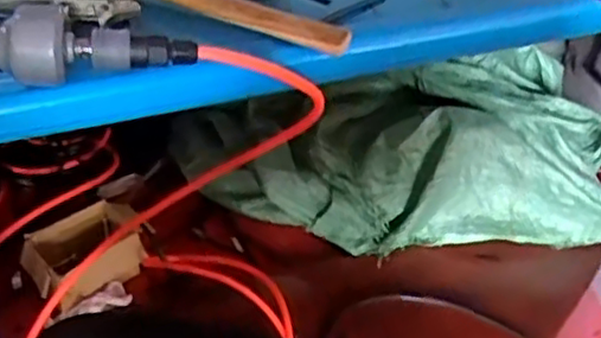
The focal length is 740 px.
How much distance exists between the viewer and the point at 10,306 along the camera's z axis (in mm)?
972

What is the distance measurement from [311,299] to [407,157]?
0.253 metres

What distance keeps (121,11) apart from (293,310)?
57.3cm

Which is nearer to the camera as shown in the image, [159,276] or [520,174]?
[159,276]

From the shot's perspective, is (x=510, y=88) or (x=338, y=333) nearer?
(x=338, y=333)

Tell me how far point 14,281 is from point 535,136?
76.1 centimetres

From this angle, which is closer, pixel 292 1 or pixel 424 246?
pixel 292 1

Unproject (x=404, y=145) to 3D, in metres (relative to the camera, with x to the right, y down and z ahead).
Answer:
(0.151, -0.034, 1.103)

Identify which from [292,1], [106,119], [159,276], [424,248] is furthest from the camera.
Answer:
[424,248]

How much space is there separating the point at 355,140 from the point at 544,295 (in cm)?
34.5

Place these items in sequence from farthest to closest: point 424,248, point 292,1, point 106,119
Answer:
point 424,248
point 292,1
point 106,119

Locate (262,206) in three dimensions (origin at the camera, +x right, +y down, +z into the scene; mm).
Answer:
(-57, 56, 1096)

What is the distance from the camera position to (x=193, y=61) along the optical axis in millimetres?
529

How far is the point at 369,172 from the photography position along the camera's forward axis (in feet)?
3.596

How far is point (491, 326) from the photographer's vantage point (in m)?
1.020

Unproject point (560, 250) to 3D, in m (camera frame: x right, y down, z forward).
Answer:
(0.376, 0.120, 1.114)

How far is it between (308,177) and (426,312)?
9.78 inches

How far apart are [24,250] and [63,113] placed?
0.501m

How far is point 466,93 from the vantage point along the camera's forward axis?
112.8 centimetres

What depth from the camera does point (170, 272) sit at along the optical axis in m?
0.999

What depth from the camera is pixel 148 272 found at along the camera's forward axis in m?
1.001

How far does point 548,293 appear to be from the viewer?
3.519ft

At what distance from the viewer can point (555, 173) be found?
1.084 metres
